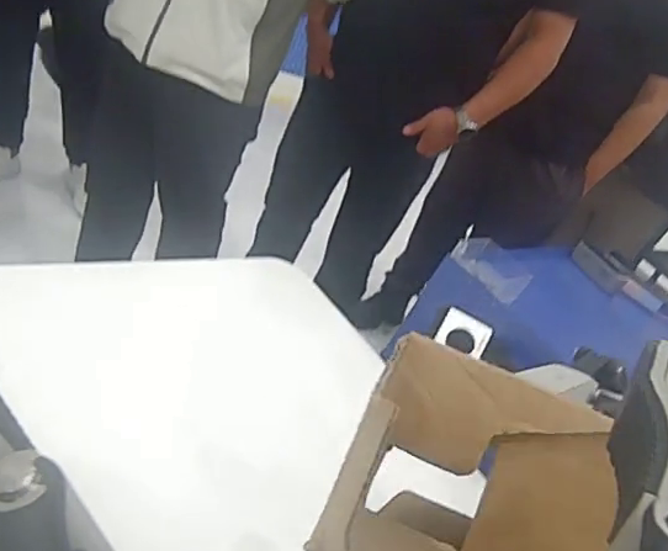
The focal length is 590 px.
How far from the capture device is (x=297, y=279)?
2.911 ft

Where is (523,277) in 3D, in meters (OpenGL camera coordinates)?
(0.285, -0.004, -0.881)

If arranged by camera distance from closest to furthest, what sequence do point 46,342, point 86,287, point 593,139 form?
point 46,342 < point 86,287 < point 593,139

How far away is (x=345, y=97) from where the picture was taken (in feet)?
4.457

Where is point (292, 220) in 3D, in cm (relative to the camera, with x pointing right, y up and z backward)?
(-10.7, 14.4, -156.5)

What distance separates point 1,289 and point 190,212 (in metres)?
0.677

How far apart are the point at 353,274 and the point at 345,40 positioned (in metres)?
0.588

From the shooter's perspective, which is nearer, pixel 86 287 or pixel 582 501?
pixel 582 501

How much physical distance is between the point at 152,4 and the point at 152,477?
33.06 inches

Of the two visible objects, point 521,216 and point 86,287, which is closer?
point 86,287

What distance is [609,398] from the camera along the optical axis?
266mm

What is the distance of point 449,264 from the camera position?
83.0 cm

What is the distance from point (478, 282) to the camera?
80.0cm

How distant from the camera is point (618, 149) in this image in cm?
148.4

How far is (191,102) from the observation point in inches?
43.97

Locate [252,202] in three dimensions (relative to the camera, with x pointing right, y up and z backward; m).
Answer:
(-0.349, 0.309, -2.572)

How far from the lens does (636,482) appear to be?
0.099 meters

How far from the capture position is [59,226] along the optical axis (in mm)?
1830

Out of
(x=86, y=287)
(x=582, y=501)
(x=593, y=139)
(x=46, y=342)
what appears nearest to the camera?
(x=582, y=501)

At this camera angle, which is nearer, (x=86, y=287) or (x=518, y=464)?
(x=518, y=464)

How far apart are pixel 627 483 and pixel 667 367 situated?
2.5 centimetres

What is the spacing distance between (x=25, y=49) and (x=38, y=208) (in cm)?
46.6

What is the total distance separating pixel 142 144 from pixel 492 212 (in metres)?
0.892
